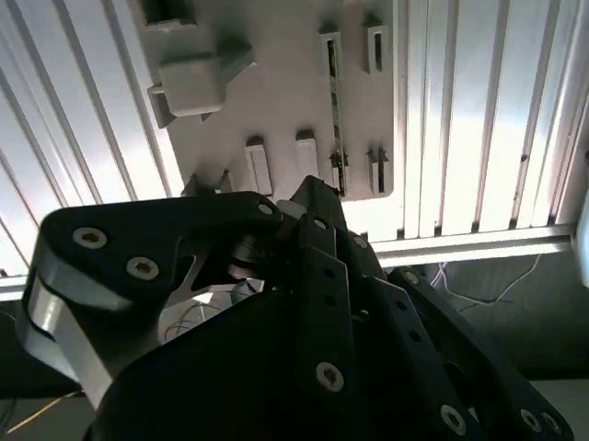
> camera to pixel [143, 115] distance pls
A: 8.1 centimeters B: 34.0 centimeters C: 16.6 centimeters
B
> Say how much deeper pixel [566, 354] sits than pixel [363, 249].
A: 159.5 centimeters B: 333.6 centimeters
A
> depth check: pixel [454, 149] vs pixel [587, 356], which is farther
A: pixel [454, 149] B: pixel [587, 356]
B
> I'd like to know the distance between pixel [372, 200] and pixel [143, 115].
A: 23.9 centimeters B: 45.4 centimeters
A
